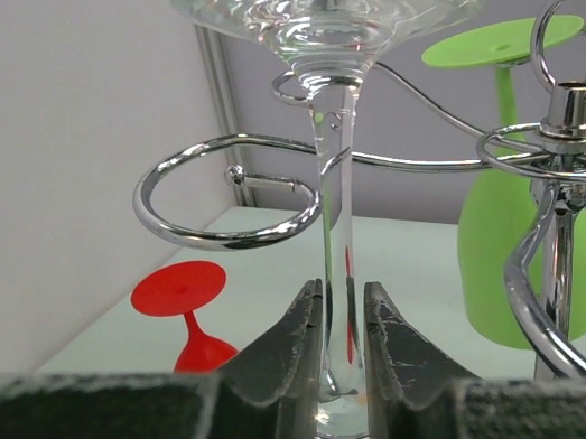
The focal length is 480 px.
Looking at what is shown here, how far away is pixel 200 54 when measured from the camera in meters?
0.82

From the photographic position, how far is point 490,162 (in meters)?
0.15

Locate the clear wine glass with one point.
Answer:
(335, 177)

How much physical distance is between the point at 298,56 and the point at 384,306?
6.2cm

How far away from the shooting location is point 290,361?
0.09 m

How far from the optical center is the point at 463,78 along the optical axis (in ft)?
2.20

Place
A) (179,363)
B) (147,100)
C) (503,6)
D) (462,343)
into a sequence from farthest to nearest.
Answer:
(147,100)
(503,6)
(462,343)
(179,363)

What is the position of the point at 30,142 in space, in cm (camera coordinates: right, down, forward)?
(-29.0, -8.5, 57.8)

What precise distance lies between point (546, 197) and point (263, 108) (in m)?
0.73

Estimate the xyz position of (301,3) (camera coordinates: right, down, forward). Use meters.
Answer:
(0.002, -0.044, 0.100)

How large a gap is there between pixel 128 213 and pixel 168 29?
11.15 inches

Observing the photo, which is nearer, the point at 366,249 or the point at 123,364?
the point at 123,364

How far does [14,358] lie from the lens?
0.58 metres

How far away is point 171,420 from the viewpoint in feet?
0.11

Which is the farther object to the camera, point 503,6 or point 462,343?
point 503,6

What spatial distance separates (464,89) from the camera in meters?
0.68

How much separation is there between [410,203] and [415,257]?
15.1 cm

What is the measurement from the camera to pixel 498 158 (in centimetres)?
15.1
